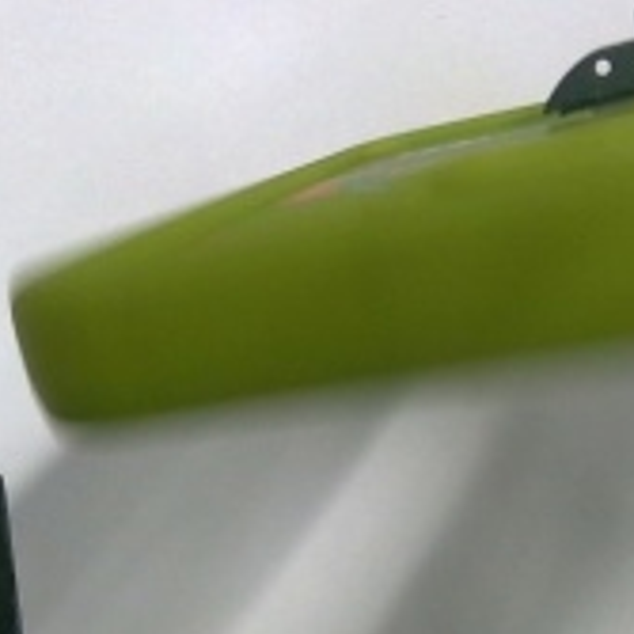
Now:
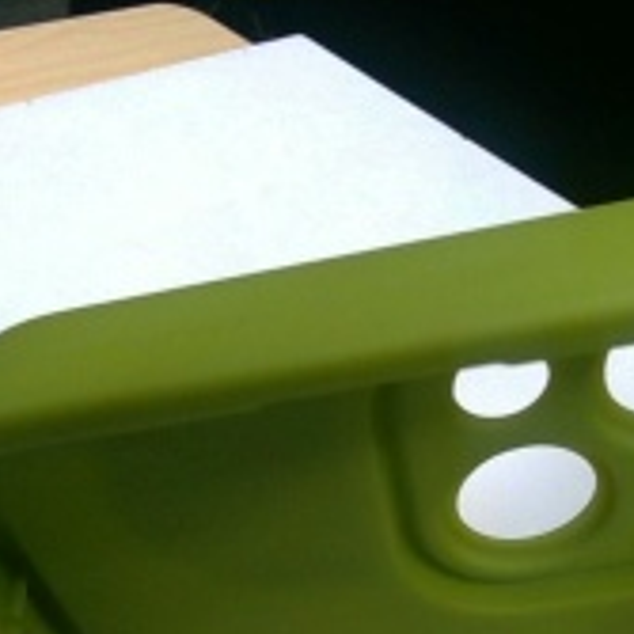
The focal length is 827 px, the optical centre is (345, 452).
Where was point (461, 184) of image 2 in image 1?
out of view
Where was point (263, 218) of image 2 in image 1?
out of view
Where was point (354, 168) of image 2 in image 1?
out of view
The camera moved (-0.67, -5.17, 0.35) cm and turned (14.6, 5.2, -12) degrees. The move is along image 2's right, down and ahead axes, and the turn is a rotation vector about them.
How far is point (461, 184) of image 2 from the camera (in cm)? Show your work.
Match in image 1: out of view, so can't triangulate
Estimated depth ≈ 42.3 cm
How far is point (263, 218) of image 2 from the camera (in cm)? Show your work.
Match in image 1: out of view, so can't triangulate
Estimated depth ≈ 35.8 cm
